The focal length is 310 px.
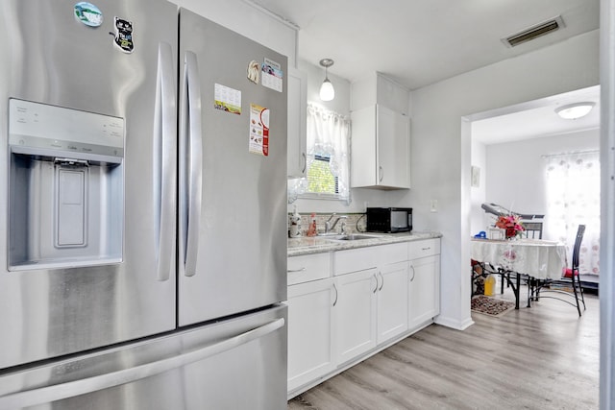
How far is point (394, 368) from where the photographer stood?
7.27ft

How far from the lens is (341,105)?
122 inches

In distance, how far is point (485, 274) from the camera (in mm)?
4078

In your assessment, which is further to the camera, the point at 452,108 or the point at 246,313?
the point at 452,108

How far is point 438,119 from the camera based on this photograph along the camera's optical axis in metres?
3.17

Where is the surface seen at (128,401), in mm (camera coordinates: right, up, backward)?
(-496, -546, -853)

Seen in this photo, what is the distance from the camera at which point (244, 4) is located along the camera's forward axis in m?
1.90

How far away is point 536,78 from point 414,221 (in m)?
1.63

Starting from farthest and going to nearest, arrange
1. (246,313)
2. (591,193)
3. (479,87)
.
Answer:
1. (591,193)
2. (479,87)
3. (246,313)

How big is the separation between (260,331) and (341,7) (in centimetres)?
201

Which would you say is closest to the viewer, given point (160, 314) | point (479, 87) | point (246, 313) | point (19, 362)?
point (19, 362)

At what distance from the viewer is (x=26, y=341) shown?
0.73 meters

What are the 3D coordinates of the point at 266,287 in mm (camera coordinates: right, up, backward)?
(-160, -323, -1205)

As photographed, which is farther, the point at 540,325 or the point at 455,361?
the point at 540,325

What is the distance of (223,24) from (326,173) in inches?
60.2

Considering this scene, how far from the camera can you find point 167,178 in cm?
92

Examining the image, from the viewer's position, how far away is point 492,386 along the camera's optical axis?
1.99m

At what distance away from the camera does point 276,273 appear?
124 centimetres

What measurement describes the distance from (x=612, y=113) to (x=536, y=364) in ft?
8.08

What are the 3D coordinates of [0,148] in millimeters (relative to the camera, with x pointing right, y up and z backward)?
(-707, 131, -709)

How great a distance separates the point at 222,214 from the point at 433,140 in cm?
277

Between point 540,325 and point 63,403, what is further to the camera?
point 540,325

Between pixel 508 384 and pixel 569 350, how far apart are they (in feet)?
3.08
